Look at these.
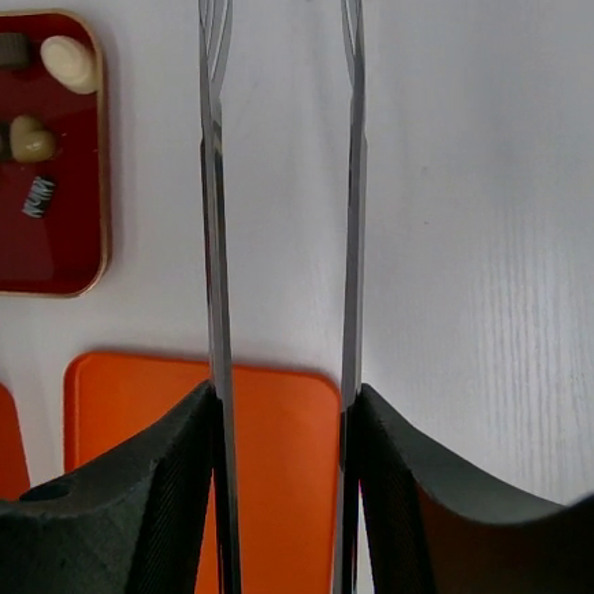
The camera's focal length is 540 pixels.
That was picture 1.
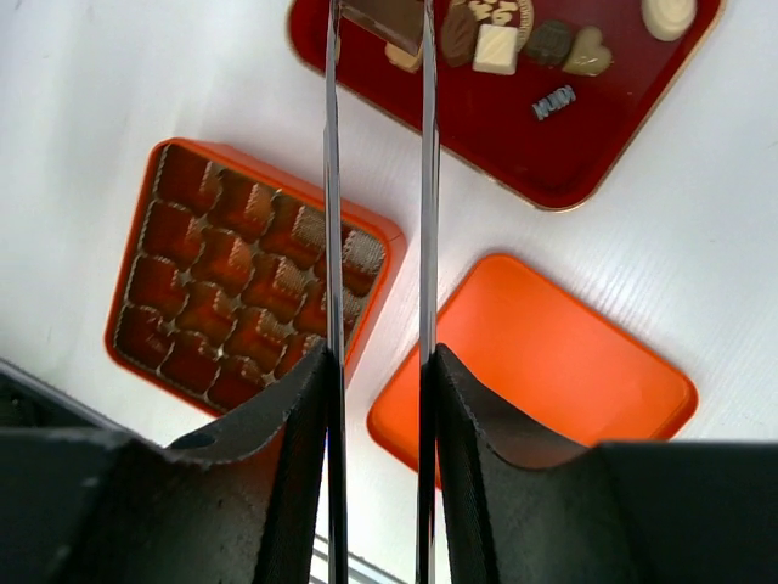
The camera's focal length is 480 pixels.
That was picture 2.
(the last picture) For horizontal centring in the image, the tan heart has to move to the left.
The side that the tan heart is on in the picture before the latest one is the left.
